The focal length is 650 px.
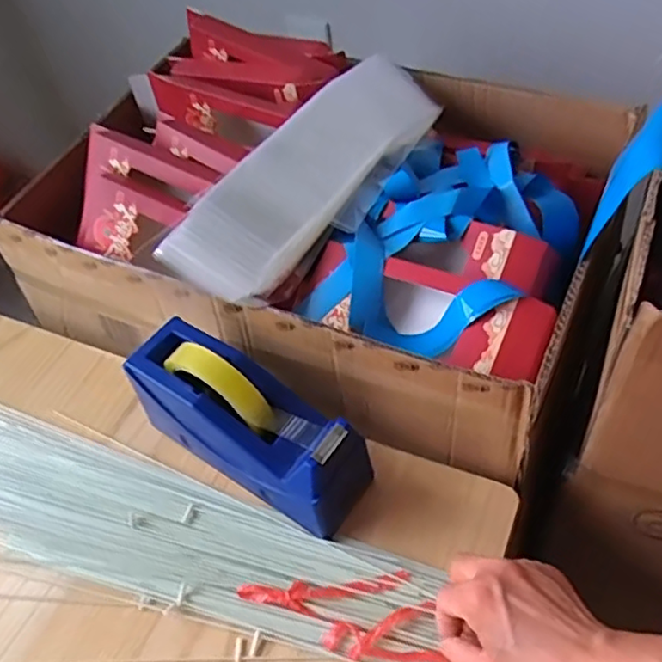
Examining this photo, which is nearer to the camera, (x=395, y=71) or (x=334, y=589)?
(x=334, y=589)

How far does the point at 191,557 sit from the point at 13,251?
0.396 meters

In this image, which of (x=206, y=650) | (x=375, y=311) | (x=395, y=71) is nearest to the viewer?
(x=206, y=650)

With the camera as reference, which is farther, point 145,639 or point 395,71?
point 395,71

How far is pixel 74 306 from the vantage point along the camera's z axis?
2.298ft

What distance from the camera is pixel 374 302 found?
1.871 ft

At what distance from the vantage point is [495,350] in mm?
512

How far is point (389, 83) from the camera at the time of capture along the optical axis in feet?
2.274

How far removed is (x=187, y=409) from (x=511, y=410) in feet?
0.800

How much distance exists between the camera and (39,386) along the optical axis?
64.6 centimetres

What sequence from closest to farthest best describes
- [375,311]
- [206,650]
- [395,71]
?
[206,650] → [375,311] → [395,71]

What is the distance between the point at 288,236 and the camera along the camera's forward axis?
57.6 cm

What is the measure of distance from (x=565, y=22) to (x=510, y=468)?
0.612 m

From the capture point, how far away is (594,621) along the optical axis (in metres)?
0.368

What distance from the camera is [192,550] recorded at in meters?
0.510

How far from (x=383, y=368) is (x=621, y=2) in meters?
0.590

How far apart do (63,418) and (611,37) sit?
80.6 centimetres

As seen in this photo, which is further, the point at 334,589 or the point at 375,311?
the point at 375,311

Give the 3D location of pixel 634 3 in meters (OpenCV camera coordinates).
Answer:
(0.358, -0.387, 0.763)

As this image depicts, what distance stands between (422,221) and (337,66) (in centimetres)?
28.6

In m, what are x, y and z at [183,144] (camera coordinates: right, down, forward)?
(-0.153, -0.194, 0.672)

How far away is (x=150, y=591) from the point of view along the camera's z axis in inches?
19.49

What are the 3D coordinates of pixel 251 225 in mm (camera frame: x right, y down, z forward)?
(-72, -95, 582)
